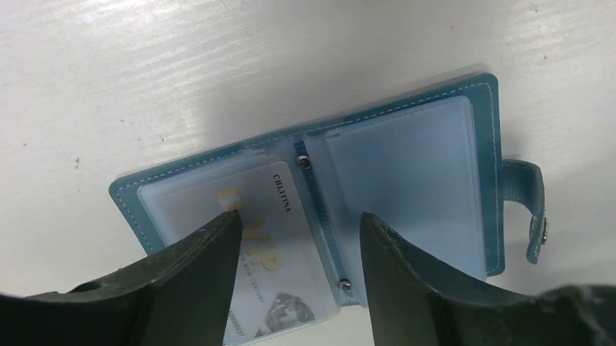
Projected onto the approach axis, the distance from the fingertips to the card holder at [400, 160] comes to 1.4 centimeters.
For alignment with the card holder at [400, 160], the direction of travel is right.
From the look of it, the silvery credit card is 17.1 centimeters from the camera.
The horizontal offset in the image from the tool tip to the silvery credit card is 0.8 centimeters to the left.
